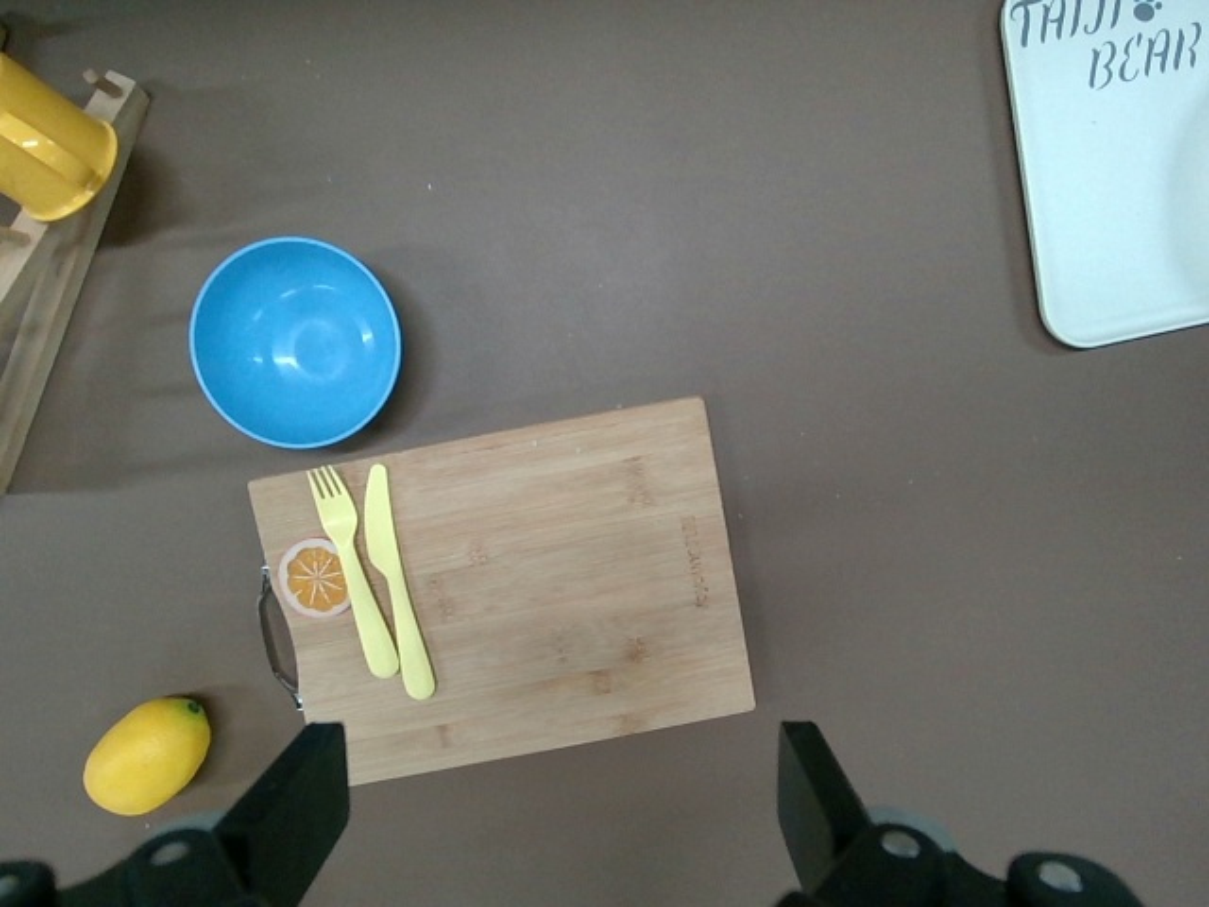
- width of the plate at (295, 339)? Tell me briefly.
- Around 0.133 m, I'd say.
- From this vantage point, how far off is the plate at (295, 339)? Tell me briefly.
- 0.506 m, roughly.
- Planning a pinch grasp on the orange at (312, 584): how wide is it? Tell me briefly.
- Around 0.047 m across.
- Find the distance between the plate at (295, 339) and the orange at (312, 584). Tell me briefly.
- It comes to 0.174 m.
- Find the distance between the wooden cutting board and the camera. Tell me briefly.
- Estimated at 0.528 m.
- Camera distance of the orange at (312, 584)? Tell me briefly.
- Depth: 0.522 m.
